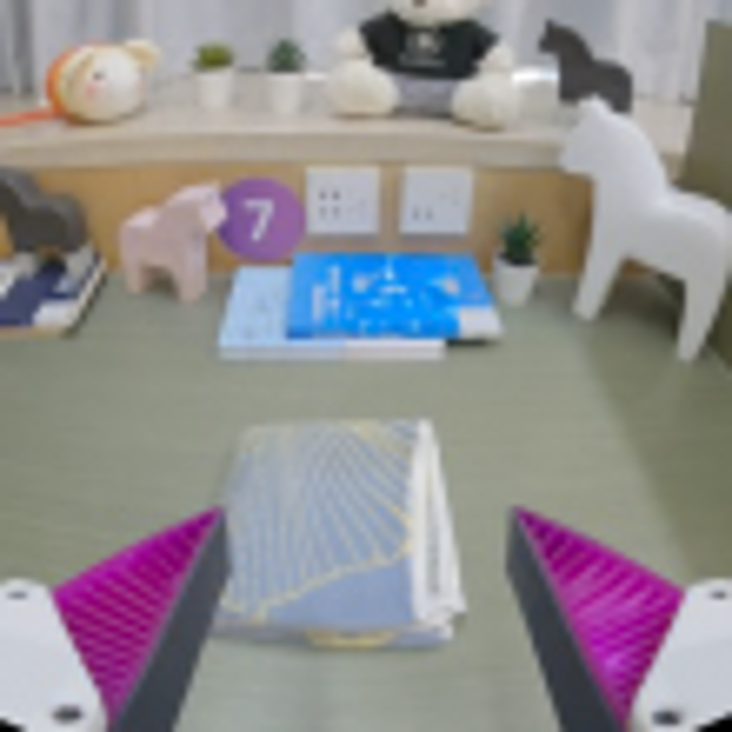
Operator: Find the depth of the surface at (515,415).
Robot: 0.567 m
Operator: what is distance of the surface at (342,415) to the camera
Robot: 0.563 m
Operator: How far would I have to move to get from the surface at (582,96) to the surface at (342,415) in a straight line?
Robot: 0.537 m
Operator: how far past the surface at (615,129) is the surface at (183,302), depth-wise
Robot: 0.134 m
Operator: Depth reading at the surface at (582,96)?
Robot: 0.696 m
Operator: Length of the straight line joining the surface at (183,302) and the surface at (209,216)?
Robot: 0.130 m
